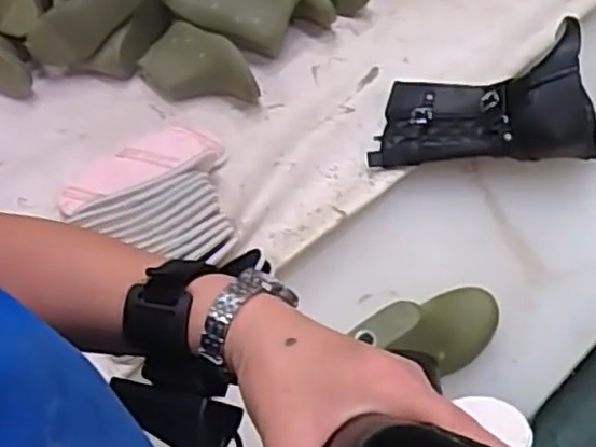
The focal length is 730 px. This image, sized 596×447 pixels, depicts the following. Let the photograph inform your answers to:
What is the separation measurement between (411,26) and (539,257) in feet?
1.082

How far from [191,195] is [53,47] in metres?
0.274

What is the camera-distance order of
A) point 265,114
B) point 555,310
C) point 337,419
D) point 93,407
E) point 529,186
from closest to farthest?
point 93,407 → point 337,419 → point 555,310 → point 529,186 → point 265,114

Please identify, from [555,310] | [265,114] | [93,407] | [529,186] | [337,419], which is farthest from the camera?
[265,114]

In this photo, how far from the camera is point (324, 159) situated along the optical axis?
0.729 meters

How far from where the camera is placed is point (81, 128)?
2.559 feet

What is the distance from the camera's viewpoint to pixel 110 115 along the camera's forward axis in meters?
0.790

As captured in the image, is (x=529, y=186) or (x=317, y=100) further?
(x=317, y=100)

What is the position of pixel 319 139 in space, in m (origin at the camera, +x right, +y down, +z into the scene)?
(0.022, -0.085, 0.746)

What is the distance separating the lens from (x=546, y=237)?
65.9cm

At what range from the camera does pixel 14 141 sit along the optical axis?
0.788 m

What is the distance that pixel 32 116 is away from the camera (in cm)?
80.5

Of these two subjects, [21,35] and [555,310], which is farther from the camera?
[21,35]

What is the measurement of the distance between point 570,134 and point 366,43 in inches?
10.27

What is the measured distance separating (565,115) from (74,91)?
1.704 feet

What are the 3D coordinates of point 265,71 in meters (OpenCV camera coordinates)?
(-0.036, -0.171, 0.830)

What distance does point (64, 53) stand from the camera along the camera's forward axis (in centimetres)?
81.5

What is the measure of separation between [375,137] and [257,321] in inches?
17.29

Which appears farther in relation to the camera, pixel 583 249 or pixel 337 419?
pixel 583 249

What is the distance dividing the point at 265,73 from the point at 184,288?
20.25 inches

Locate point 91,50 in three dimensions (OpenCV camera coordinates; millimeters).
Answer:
(-227, -190, 812)

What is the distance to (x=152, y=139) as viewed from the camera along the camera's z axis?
28.89 inches

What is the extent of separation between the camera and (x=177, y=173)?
0.683 meters
